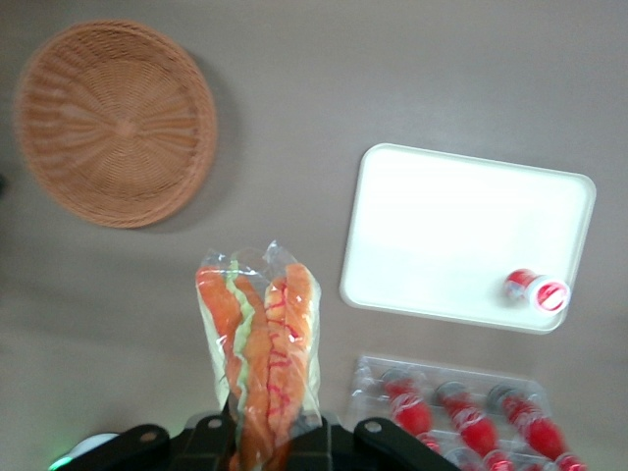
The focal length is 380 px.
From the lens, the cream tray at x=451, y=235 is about 24.7 inches away.
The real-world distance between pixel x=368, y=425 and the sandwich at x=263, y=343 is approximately 1.7 inches.
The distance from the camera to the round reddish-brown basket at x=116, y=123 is 23.1 inches.
